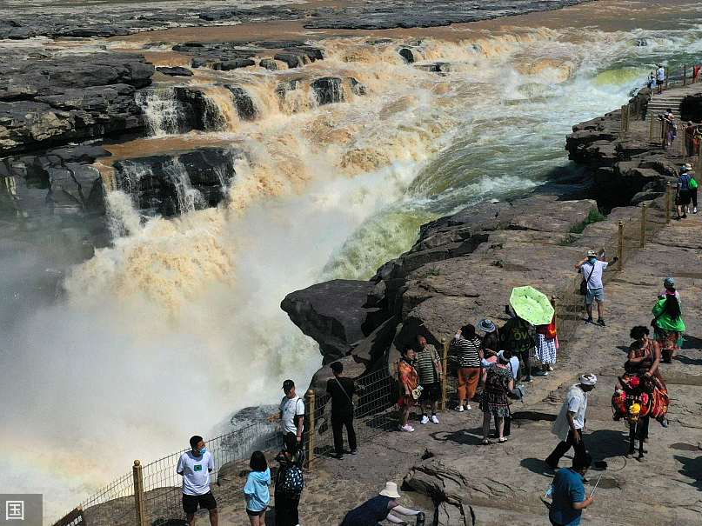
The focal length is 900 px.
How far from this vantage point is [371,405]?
48.5 ft

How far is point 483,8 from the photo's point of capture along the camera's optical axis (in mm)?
69329

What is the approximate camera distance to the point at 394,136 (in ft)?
112

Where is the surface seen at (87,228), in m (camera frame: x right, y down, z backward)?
(-8.00, -1.06, -27.53)

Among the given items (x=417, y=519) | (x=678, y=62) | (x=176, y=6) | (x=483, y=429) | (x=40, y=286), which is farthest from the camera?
(x=176, y=6)

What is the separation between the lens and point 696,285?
55.3 ft

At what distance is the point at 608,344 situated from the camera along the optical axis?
48.2ft

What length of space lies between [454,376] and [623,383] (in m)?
3.61

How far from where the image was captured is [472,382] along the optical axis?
513 inches

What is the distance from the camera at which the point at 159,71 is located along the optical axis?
125ft

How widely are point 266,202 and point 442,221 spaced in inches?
288

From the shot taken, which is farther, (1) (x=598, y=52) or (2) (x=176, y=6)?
(2) (x=176, y=6)

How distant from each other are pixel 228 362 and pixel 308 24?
39.0 m

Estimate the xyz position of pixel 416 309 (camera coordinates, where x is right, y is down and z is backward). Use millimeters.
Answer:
(1178, 833, -16316)

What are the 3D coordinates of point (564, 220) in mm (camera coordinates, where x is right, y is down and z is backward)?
(5116, -1023, -21648)

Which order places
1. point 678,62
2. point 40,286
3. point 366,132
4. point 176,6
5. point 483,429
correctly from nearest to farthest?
point 483,429 < point 40,286 < point 366,132 < point 678,62 < point 176,6

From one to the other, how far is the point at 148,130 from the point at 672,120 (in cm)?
1801

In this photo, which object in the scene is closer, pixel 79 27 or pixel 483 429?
pixel 483 429

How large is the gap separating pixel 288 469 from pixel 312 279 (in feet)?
53.9

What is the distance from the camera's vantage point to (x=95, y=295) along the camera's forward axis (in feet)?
86.6

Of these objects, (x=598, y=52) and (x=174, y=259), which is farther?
(x=598, y=52)

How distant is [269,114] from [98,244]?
1067 centimetres

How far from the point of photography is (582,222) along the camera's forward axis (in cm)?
2164
